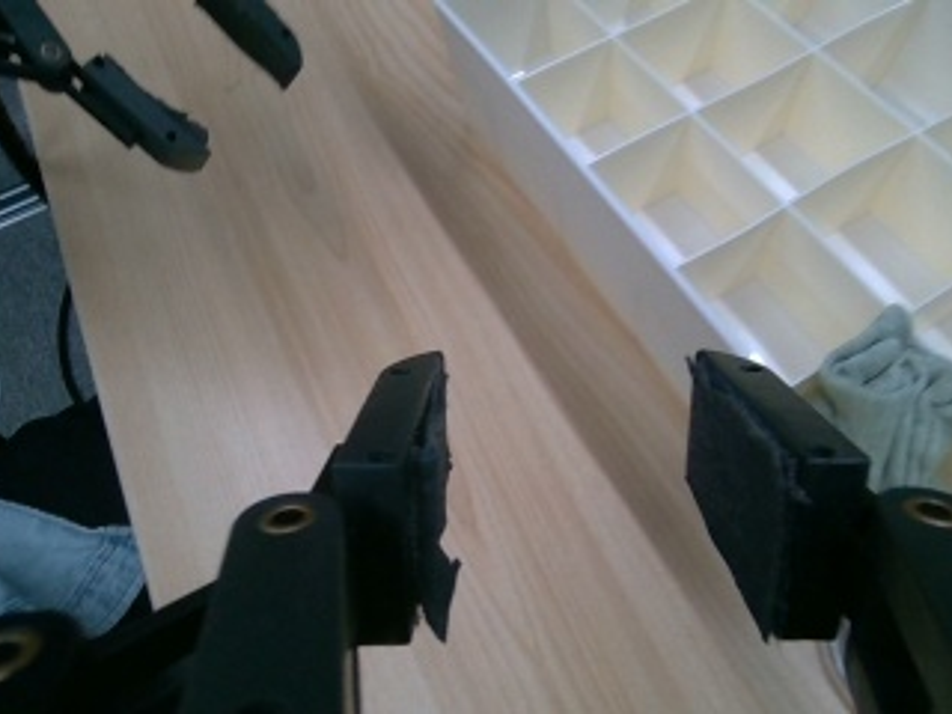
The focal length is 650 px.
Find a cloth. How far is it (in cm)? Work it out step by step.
Pixel: (893, 394)
Opposite edges: (835, 351), (946, 450)
Apparent size = √((946 - 835)² + (450 - 351)²) = 149 px
Physical size ≈ 4.6 cm
Depth = focal length · physical size / apparent size = 650 · 4.6 / 149 = 20.1 cm
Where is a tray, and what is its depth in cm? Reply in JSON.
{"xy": [569, 179], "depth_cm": 23.5}
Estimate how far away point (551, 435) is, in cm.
25.8
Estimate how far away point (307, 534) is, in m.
0.07
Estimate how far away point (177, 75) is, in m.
0.38
